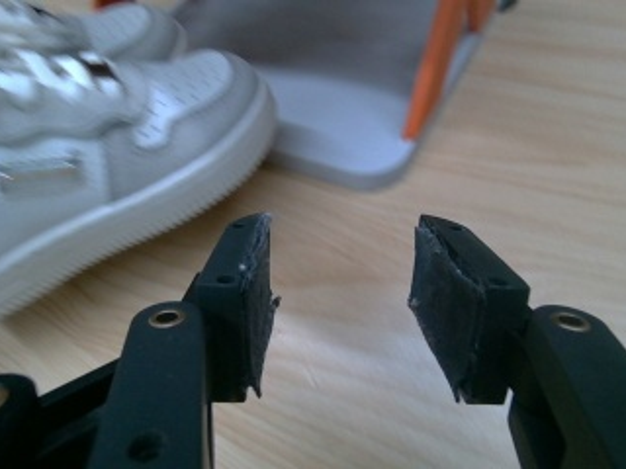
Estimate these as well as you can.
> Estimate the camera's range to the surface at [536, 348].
about 6.7 cm
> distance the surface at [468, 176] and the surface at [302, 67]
about 12.8 cm
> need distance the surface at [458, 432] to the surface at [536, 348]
about 8.9 cm
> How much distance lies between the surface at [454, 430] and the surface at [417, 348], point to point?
about 3.0 cm
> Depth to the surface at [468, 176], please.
about 20.6 cm
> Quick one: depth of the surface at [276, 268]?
about 18.9 cm
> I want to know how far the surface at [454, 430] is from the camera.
about 14.0 cm
